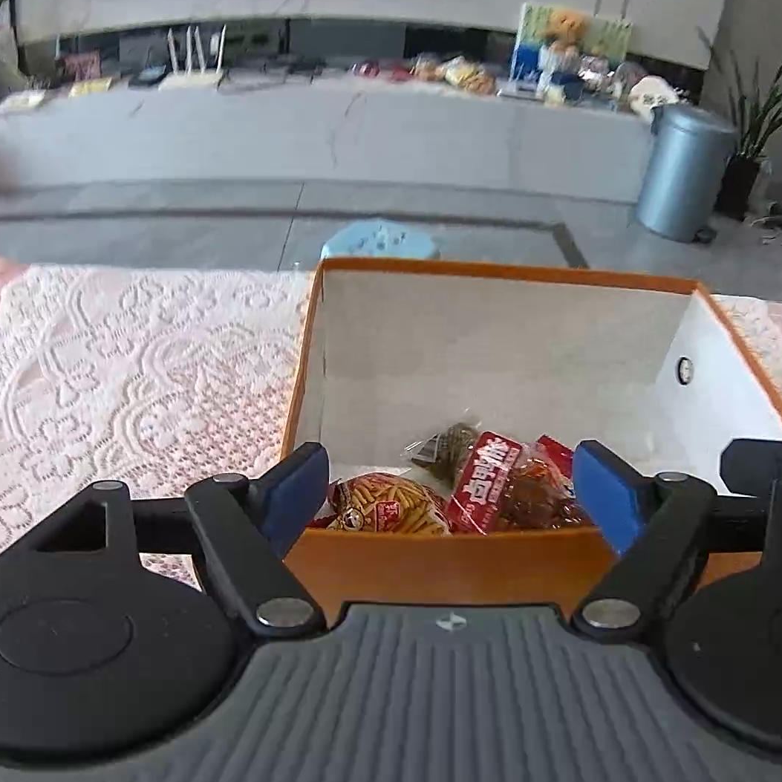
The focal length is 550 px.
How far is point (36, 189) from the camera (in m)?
1.488
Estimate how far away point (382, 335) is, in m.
0.406
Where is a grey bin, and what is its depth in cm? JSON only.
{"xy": [693, 140], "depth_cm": 145.1}
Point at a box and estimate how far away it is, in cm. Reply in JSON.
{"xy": [408, 344], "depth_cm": 41.5}
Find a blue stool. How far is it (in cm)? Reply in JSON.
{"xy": [367, 238], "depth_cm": 111.3}
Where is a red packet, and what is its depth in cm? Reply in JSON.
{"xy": [470, 512], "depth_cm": 29.7}
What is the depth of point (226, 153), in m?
1.548
